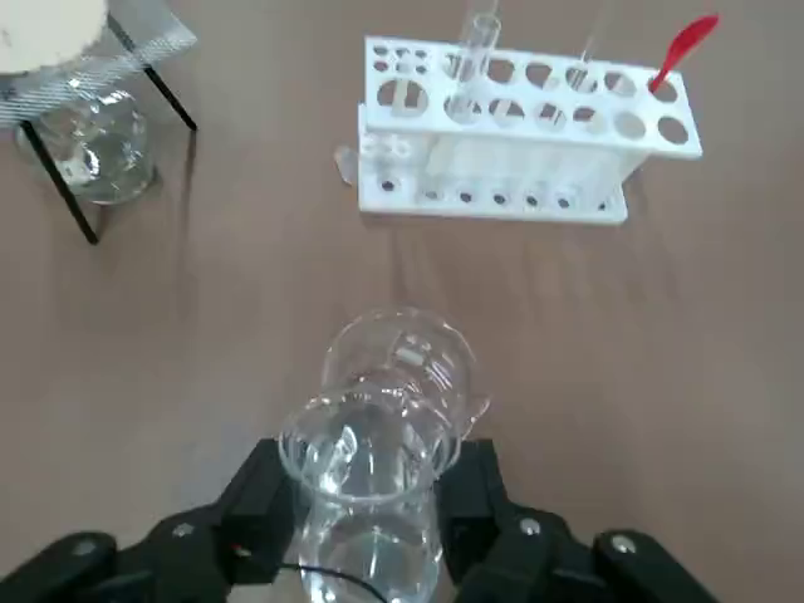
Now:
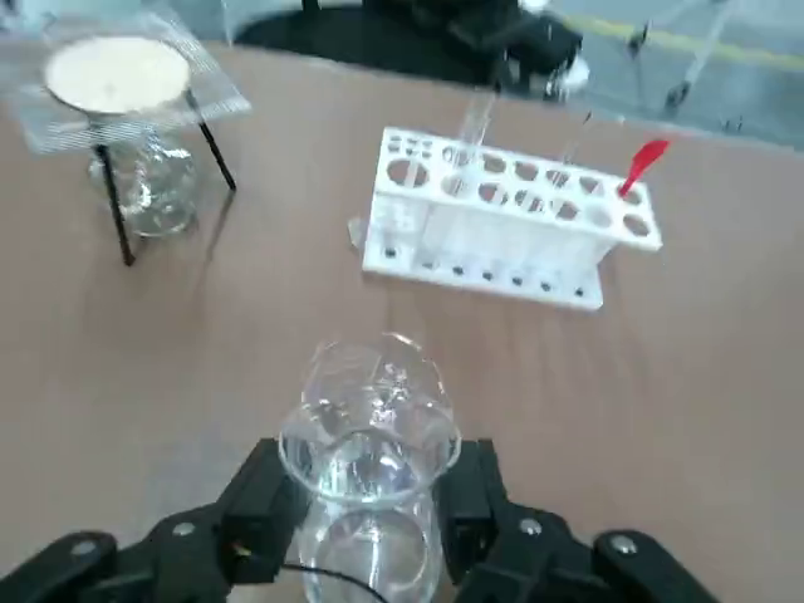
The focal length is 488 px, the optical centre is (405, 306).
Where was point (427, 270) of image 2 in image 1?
[432, 201]
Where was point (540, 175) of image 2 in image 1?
[558, 77]
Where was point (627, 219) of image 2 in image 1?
[662, 123]
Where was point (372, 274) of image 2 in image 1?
[371, 213]
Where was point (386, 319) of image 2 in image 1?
[391, 264]
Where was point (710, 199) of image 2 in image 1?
[740, 66]
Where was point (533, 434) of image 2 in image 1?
[563, 371]
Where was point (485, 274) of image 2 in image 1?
[496, 197]
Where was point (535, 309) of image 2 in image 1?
[553, 228]
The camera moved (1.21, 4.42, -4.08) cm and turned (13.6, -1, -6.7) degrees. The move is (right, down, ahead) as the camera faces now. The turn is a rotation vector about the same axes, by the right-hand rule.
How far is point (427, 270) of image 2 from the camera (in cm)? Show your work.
In image 1: (432, 201)
Lens distortion: small
Without the rotation = (432, 201) rotated by (-13.6, 1, 6.7) degrees = (445, 322)
Parallax in y = 322 - 270 = 52 px
Pixels from centre = 322 - 306 = 16 px
Depth = (focal length · move down - pixels from centre · move ahead) / parallax = (488 · 4.42 - 16 · (-4.08)) / 52 = (2156.96 - (-65.28)) / 52 = 2222.24 / 52 = 42.7 cm
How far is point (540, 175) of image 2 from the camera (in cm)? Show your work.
In image 1: (558, 77)
Lens distortion: small
Without the rotation = (558, 77) rotated by (-13.6, 1, 6.7) degrees = (573, 223)
Parallax in y = 223 - 175 = 48 px
Pixels from centre = 223 - 306 = -83 px
Depth = (focal length · move down - pixels from centre · move ahead) / parallax = (488 · 4.42 - (-83) · (-4.08)) / 48 = (2156.96 - 338.64) / 48 = 1818.32 / 48 = 37.9 cm
